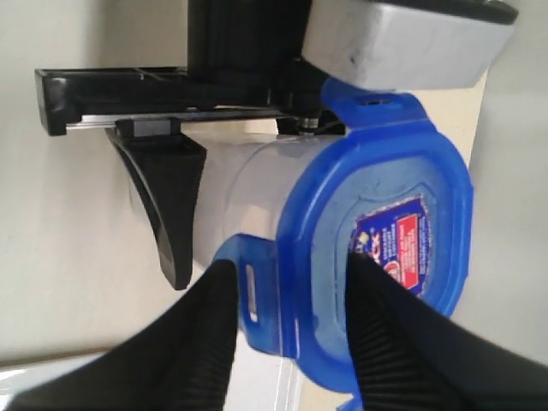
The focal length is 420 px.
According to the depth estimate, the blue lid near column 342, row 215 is 4.6 inches from the camera.
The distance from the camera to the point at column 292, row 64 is 5.8 inches.
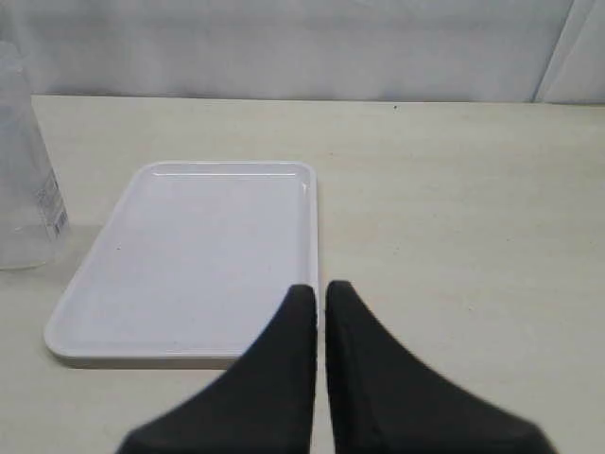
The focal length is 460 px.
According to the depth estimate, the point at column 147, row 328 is 13.0 inches from the camera.
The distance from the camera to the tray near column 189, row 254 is 15.5 inches.
